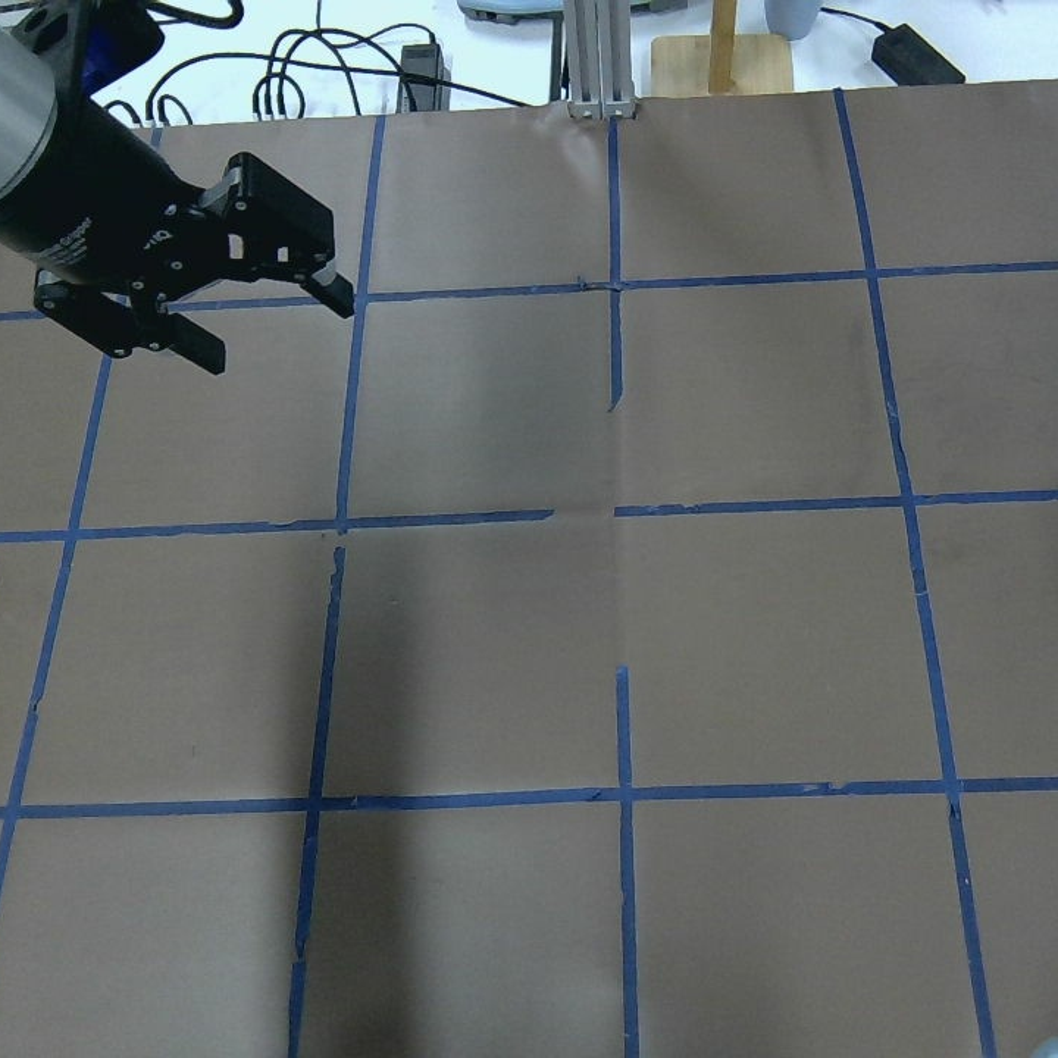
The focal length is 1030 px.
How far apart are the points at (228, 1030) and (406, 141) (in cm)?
83.9
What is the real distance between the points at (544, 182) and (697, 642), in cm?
50.4
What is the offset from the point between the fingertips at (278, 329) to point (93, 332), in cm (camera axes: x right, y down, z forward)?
-8.5, 0.9, -3.8
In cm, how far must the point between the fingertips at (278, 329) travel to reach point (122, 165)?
14.3
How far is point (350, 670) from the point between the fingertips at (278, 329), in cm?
34.8
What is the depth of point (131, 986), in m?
0.747
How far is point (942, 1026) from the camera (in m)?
0.707
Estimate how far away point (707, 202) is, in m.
1.019
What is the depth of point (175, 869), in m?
0.778
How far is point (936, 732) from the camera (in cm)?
79.3
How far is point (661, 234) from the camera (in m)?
1.003
